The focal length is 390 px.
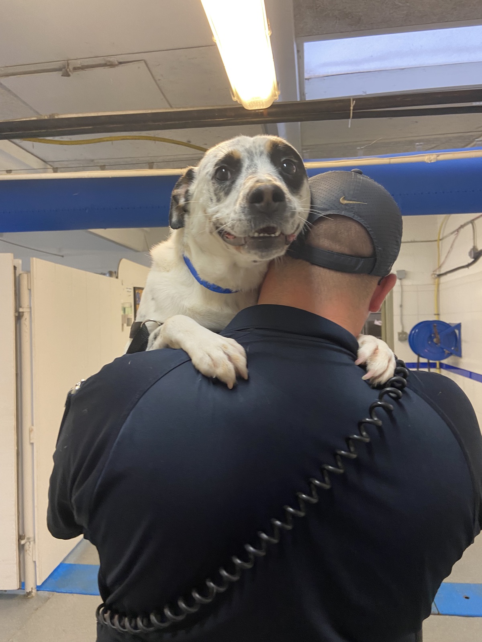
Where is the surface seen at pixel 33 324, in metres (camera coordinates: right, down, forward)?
(-1.26, 0.02, 2.35)

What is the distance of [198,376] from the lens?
685mm

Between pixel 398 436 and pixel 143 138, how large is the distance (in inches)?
87.2

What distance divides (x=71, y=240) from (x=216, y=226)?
4.62 meters

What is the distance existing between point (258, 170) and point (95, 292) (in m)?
2.26

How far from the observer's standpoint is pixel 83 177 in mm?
2133

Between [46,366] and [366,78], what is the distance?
8.95ft

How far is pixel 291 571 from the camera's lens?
61 centimetres

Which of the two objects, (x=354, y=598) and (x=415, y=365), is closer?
(x=354, y=598)

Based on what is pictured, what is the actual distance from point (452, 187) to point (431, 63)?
957mm

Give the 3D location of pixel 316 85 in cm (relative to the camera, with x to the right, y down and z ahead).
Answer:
(48, -151, 248)

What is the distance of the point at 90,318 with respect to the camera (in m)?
2.95

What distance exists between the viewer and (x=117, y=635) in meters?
0.69

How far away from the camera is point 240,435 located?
1.97 feet

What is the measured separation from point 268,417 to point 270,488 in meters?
0.11

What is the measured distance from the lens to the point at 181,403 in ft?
2.06

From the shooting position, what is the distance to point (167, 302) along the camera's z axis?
4.11ft

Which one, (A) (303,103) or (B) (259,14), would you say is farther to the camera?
(A) (303,103)

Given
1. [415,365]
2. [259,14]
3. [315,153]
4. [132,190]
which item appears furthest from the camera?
[415,365]

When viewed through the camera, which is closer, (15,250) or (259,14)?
(259,14)

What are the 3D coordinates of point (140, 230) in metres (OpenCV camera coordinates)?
(-1.35, -1.21, 5.21)

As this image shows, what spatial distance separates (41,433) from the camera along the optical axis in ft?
7.89

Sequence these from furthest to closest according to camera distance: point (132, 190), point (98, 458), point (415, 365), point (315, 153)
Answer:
point (415, 365) > point (315, 153) > point (132, 190) > point (98, 458)
